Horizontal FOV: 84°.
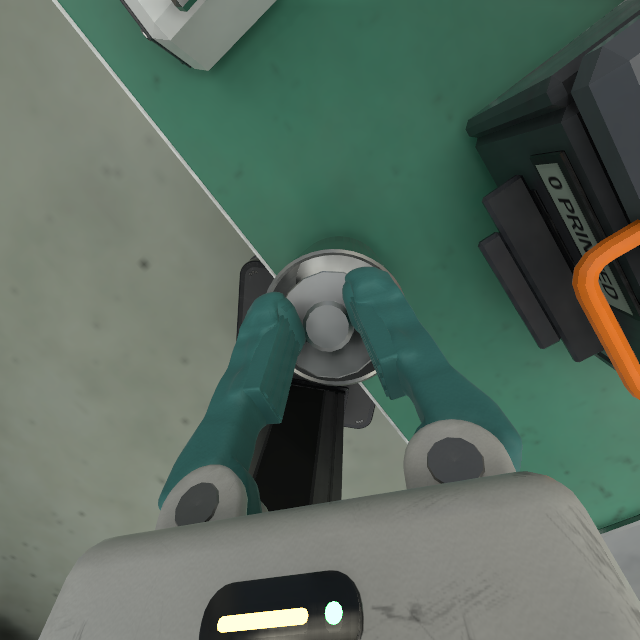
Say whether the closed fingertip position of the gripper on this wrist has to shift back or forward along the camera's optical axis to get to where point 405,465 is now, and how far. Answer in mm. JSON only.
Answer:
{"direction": "back", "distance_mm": 60}

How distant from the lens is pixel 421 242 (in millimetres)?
250

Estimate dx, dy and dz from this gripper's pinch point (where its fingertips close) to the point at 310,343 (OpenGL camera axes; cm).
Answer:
(-0.4, -1.3, -0.1)

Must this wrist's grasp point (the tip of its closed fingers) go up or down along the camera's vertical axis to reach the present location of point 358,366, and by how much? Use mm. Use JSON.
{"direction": "down", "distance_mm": 21}

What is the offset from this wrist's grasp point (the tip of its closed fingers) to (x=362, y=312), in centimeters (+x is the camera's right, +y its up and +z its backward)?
(1.1, -0.2, 2.2)

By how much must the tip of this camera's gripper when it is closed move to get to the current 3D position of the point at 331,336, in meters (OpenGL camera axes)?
(0.003, -0.010, 0.002)

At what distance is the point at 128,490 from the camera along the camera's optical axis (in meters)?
1.521

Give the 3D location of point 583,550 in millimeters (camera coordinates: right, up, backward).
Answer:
(27, -24, -36)

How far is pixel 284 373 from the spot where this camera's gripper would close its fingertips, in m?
0.029

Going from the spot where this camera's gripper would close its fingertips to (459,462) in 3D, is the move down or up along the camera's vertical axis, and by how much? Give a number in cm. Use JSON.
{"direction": "down", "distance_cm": 2.9}

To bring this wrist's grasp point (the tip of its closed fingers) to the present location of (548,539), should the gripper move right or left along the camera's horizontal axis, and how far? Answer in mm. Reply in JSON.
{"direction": "right", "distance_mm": 23}

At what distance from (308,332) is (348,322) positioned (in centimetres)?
1.4

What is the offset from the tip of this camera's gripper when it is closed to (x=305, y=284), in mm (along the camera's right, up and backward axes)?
(-6, 9, -7)

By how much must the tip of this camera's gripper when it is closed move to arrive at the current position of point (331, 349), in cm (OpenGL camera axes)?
(0.3, -1.5, 0.1)

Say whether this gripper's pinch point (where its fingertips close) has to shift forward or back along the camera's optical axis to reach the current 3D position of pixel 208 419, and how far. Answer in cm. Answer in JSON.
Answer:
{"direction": "back", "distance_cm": 3.4}

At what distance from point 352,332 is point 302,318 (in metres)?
0.021

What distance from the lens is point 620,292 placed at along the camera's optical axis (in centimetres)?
15.8

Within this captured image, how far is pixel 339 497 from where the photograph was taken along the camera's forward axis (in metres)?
0.635

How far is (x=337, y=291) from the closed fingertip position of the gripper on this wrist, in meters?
0.009

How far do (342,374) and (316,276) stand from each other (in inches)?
1.47
